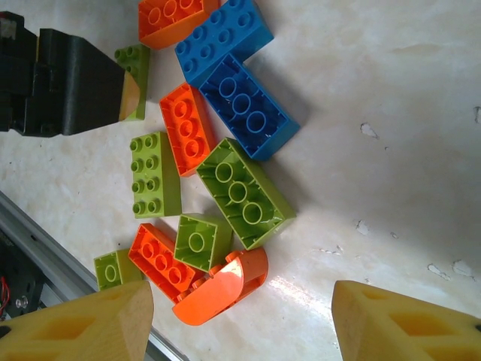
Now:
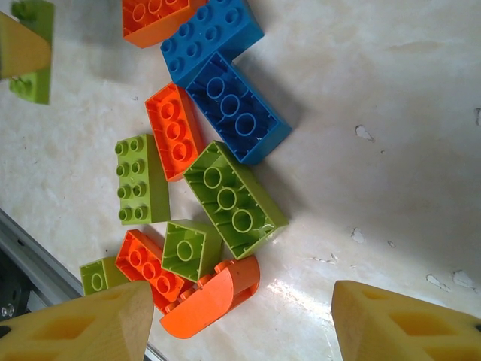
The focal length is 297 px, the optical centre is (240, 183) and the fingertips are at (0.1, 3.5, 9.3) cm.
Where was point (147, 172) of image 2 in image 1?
[161, 168]
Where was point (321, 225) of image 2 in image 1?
[327, 217]
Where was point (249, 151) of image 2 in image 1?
[260, 147]
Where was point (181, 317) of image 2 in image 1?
[192, 305]
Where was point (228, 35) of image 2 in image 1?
[240, 38]
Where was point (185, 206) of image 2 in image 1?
[196, 201]
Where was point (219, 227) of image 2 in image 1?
[230, 219]
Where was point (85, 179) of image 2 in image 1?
[99, 175]
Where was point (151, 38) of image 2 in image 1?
[166, 41]
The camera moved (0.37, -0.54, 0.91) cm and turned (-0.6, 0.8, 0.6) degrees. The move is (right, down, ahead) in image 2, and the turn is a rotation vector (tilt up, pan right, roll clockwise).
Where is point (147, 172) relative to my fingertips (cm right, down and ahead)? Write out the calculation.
In image 1: (161, 168)
Lens distortion: small
Corrected for the turn = (161, 168) rotated by (0.6, -0.8, -0.6) degrees = (156, 166)
Shift in x = 156 - 147 = 9 px, too small to triangulate
Depth by eye: about 20.6 cm
Right of the camera = (x - centre x) * depth / focal length = (147 - 240) * 20.6 / 297 = -6.5 cm
Down from the camera = (y - centre y) * depth / focal length = (172 - 183) * 20.6 / 297 = -0.8 cm
From the fingertips = (right, down, depth) - fingertips = (-6.5, -0.8, 20.6) - (0.1, 3.5, 9.3) = (-6.6, -4.3, 11.3) cm
If I closed now, would that point be between the fingertips? no
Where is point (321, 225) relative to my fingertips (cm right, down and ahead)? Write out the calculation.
In image 1: (327, 217)
Lens distortion: small
Corrected for the turn = (327, 217) rotated by (0.6, -0.8, -0.6) degrees = (323, 213)
Shift in y = 213 - 225 = -12 px
Pixels from centre = 213 - 183 = 30 px
Depth = (focal length * move down - pixels from centre * move ahead) / shift = (297 * (-0.54) - 30 * 0.91) / (-12) = (-160.38 - 27.3) / (-12) = -187.68 / (-12) = 15.6 cm
Right of the camera = (x - centre x) * depth / focal length = (321 - 240) * 15.6 / 297 = 4.3 cm
Down from the camera = (y - centre y) * depth / focal length = (225 - 183) * 15.6 / 297 = 2.2 cm
From the fingertips = (right, down, depth) - fingertips = (4.3, 2.2, 15.6) - (0.1, 3.5, 9.3) = (4.2, -1.3, 6.3) cm
If I closed now, would that point be between the fingertips? no
